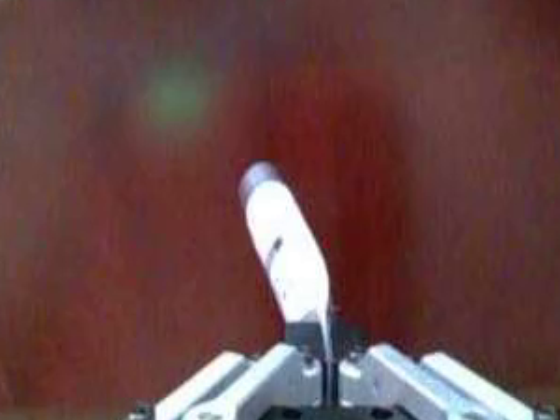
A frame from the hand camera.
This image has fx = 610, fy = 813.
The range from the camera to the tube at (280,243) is 25.9cm.
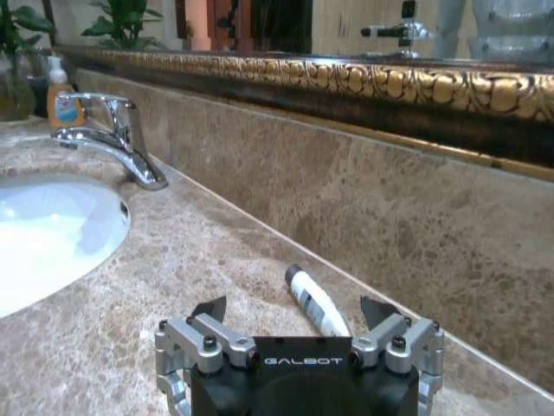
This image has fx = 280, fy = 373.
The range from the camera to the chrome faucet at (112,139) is 52.4cm.
